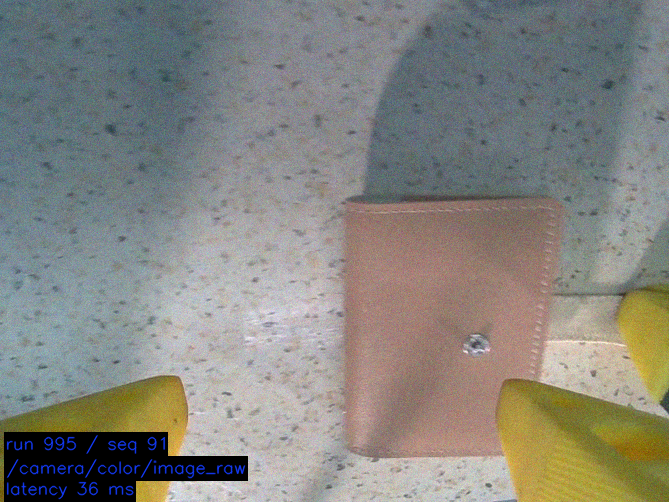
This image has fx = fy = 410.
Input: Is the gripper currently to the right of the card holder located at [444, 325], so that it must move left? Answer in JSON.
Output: {"answer": false}
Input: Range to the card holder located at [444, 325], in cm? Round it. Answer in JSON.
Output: {"answer_cm": 15}
